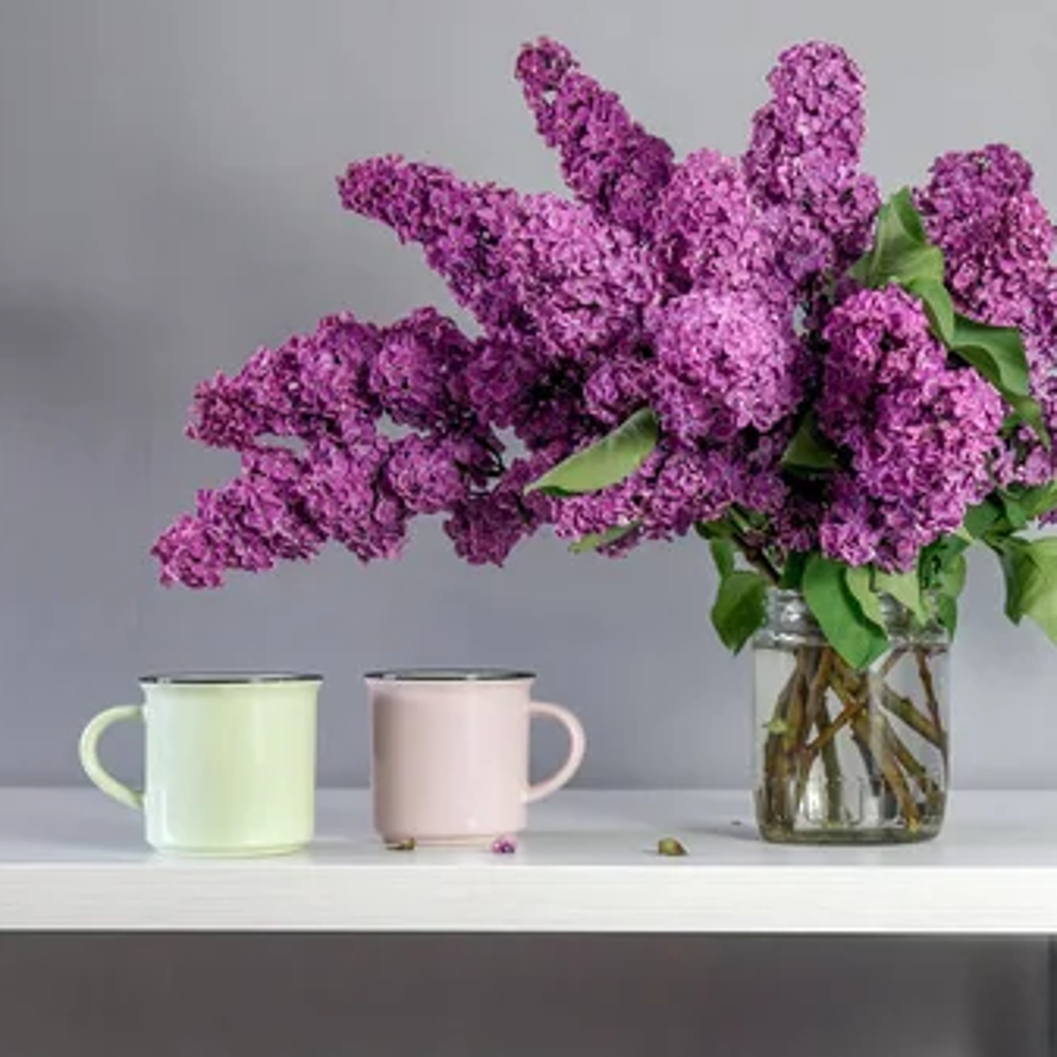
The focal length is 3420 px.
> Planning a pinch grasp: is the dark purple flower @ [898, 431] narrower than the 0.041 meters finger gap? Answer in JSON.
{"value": false}
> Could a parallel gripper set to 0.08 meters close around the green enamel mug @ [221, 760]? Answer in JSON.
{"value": false}
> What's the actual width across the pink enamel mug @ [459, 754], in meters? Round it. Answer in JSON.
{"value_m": 0.1}
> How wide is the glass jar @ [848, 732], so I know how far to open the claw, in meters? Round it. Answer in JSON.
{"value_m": 0.1}
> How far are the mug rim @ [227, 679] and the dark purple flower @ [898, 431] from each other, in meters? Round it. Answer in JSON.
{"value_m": 0.4}
